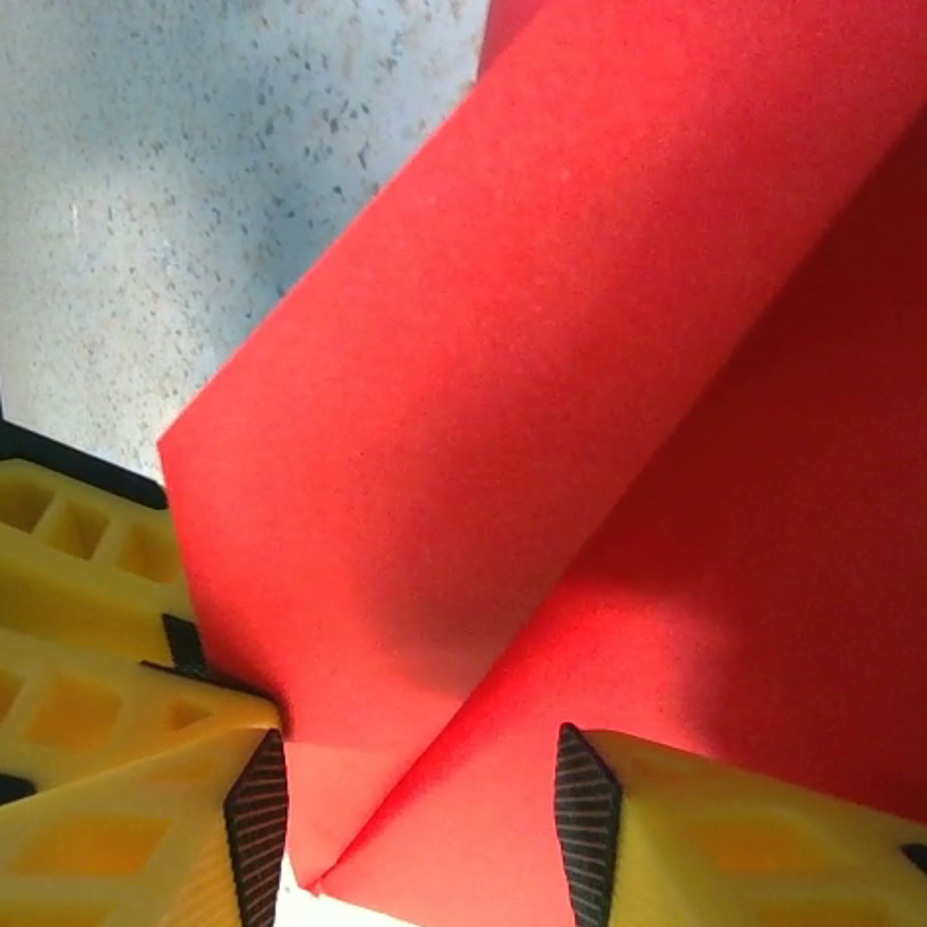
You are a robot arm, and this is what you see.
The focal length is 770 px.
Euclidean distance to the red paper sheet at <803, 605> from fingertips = 0.05 m
